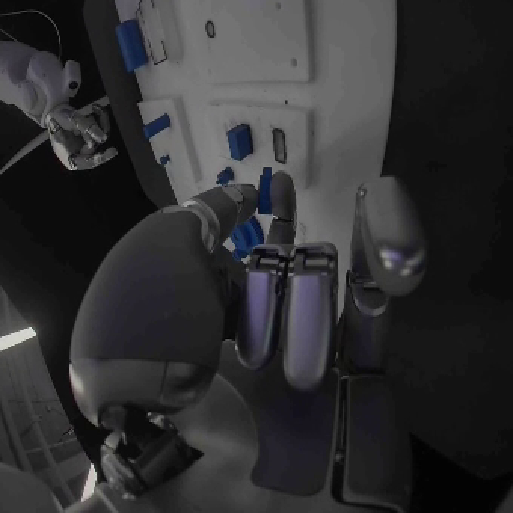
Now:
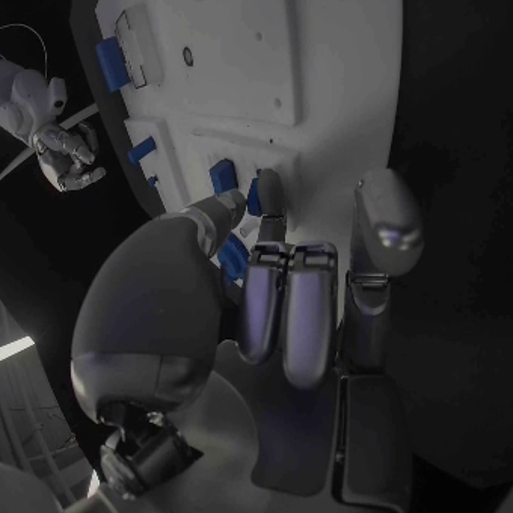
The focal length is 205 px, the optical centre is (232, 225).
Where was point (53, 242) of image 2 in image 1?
[58, 230]
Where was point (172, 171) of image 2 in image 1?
[186, 146]
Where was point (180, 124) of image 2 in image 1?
[196, 98]
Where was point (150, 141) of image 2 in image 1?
[164, 117]
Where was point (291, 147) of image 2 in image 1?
[305, 105]
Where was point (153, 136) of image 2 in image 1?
[168, 112]
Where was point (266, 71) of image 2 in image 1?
[283, 37]
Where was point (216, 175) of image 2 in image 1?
[233, 136]
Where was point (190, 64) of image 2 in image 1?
[212, 36]
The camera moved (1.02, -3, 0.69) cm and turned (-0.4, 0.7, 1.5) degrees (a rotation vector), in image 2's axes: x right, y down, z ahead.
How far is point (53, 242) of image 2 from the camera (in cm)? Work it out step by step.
Match in image 1: (58, 230)
Lens distortion: too large to triangulate
Depth by eye ~ 77.8 cm
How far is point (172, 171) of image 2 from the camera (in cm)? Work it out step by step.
Match in image 1: (186, 146)
Lens distortion: too large to triangulate
Depth by eye ~ 26.3 cm
